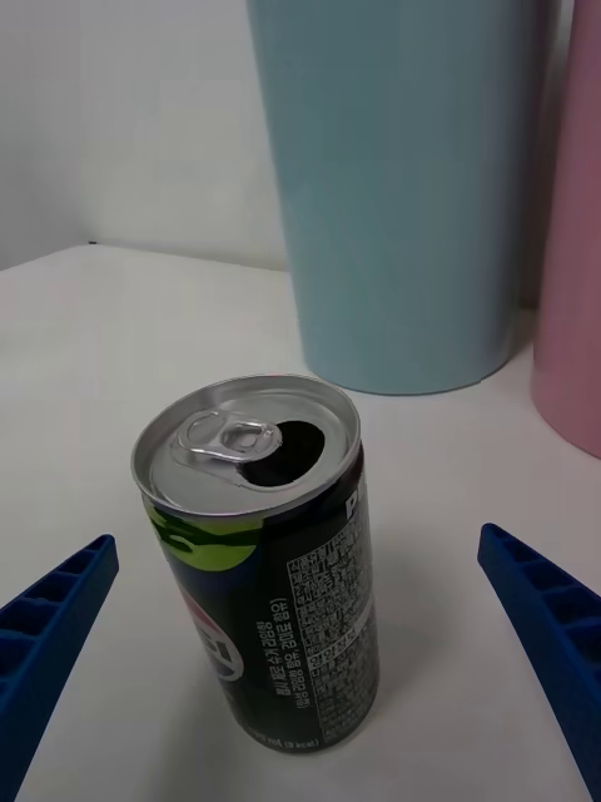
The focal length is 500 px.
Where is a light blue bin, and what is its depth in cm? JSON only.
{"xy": [401, 168], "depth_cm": 22.8}
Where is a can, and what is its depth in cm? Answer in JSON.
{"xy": [262, 514], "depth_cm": 9.4}
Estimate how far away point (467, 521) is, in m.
0.21
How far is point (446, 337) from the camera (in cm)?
27.7
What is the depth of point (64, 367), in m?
0.40
